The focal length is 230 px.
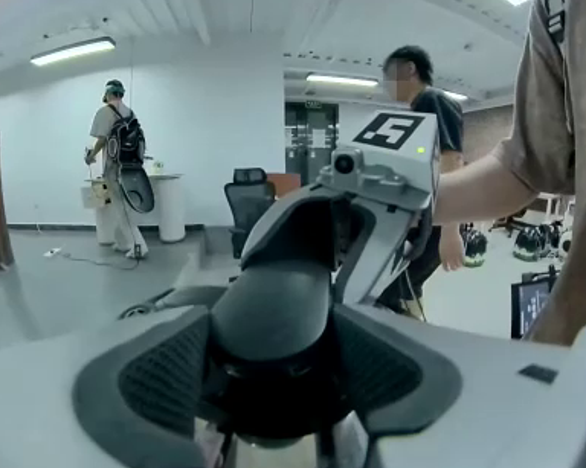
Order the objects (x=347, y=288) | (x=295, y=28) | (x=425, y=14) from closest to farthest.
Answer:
1. (x=347, y=288)
2. (x=425, y=14)
3. (x=295, y=28)

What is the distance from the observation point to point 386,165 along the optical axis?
6.80 inches

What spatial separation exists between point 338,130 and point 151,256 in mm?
4859

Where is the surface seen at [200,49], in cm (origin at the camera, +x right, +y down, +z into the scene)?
(-112.1, -228.0, 213.6)

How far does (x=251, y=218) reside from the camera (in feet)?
7.11

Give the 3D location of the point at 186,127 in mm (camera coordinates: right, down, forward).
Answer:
(-1292, -1289, 2410)

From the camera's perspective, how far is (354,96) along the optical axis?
4399 mm

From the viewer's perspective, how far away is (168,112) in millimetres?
2295

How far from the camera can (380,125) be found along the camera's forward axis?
0.19 metres

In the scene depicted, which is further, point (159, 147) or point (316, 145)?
point (316, 145)

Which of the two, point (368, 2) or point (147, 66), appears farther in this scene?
point (147, 66)

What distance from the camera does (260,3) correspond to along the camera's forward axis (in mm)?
1676

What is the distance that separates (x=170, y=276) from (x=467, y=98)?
6155 mm

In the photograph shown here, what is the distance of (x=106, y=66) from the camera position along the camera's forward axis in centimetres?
188.0

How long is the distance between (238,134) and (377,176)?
2.80 m

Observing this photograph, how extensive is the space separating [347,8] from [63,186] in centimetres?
429.2

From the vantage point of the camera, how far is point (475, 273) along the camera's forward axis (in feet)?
7.20
